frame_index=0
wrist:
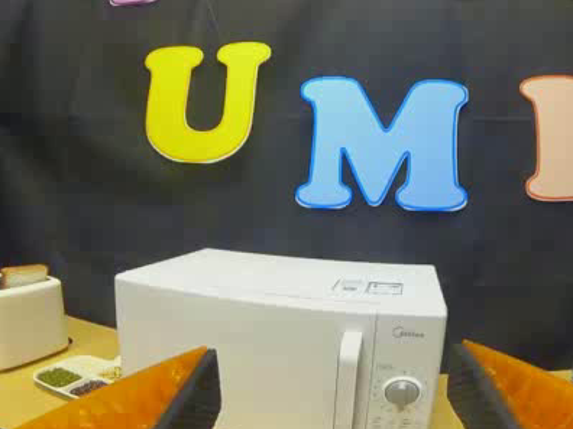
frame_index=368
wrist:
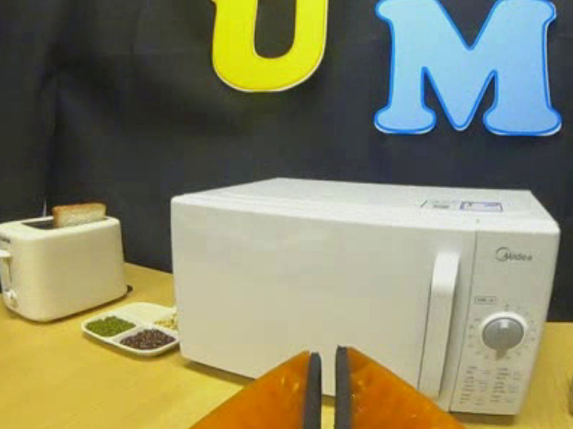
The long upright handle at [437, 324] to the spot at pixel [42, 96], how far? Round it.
43 inches.
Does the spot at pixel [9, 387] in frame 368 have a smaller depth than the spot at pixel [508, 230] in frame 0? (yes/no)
Yes.
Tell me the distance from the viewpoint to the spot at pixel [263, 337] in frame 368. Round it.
19 inches.
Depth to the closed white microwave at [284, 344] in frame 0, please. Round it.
20 inches.
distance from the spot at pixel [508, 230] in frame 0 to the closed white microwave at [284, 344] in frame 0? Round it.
22 inches.
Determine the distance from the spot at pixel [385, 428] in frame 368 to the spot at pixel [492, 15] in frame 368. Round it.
34 inches.
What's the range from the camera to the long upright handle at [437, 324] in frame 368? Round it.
15 inches.
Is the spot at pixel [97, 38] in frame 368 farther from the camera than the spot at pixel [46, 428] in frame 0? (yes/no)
Yes.
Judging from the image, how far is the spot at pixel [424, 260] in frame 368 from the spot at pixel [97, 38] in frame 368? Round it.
42 inches.
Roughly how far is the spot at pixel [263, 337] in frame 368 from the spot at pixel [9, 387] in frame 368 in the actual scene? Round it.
13 inches.
